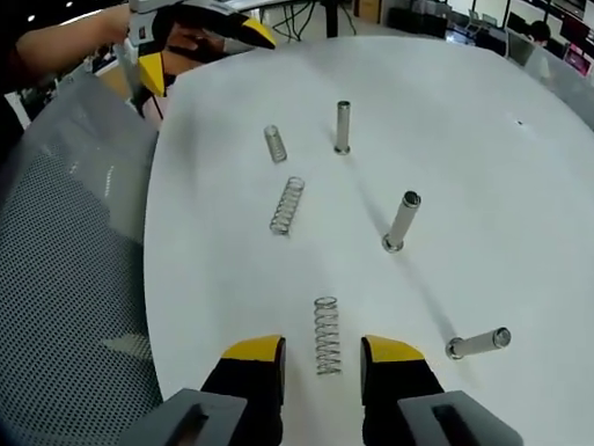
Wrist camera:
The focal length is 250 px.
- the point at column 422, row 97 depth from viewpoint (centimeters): 30.7
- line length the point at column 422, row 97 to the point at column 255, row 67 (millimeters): 319
